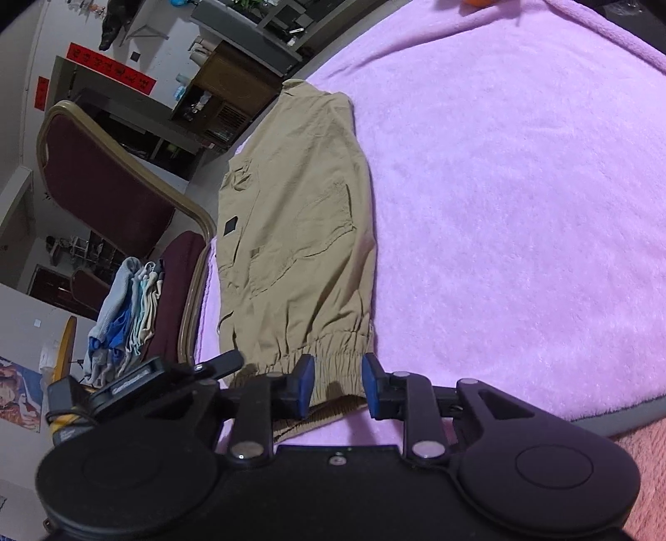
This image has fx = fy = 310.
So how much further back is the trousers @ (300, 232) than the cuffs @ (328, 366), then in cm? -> 7.0
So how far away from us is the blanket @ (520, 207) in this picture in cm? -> 15.4
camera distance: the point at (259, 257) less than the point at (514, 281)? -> No
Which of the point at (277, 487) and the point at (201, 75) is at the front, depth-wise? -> point at (277, 487)
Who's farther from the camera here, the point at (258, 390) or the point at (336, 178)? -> point at (336, 178)
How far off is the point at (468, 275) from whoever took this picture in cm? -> 16.7
